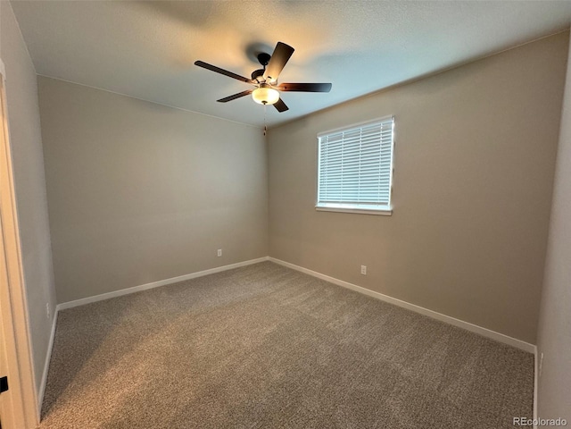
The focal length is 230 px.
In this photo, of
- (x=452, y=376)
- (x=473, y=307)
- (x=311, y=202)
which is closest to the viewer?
(x=452, y=376)

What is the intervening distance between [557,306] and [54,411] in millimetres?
2845

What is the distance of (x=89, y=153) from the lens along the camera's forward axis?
269 centimetres

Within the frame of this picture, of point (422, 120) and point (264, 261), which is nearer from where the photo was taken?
point (422, 120)

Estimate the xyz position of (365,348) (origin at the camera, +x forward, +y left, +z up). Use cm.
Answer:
(196, -69, -115)

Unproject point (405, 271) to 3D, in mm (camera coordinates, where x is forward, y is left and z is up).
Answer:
(2627, -1390, -656)

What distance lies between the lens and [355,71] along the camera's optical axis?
7.44ft

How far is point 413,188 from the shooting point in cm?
251

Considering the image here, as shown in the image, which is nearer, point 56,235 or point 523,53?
point 523,53

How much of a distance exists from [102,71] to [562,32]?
13.0ft

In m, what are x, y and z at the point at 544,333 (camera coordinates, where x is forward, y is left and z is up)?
(1.43, -1.64, -0.75)

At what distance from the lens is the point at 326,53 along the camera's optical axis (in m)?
1.99

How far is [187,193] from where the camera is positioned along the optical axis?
3.50 metres

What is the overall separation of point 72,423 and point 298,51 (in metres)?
3.01

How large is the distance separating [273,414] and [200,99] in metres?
3.32

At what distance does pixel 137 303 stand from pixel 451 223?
3.65m

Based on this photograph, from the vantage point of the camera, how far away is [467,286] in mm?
2207

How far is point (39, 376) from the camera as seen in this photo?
149 centimetres

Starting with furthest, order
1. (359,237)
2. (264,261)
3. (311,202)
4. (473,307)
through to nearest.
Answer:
(264,261), (311,202), (359,237), (473,307)

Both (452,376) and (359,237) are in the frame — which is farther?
(359,237)

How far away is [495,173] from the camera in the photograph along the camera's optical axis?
1.99m

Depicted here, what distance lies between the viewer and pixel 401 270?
2.66 metres

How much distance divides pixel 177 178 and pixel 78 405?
8.65 feet
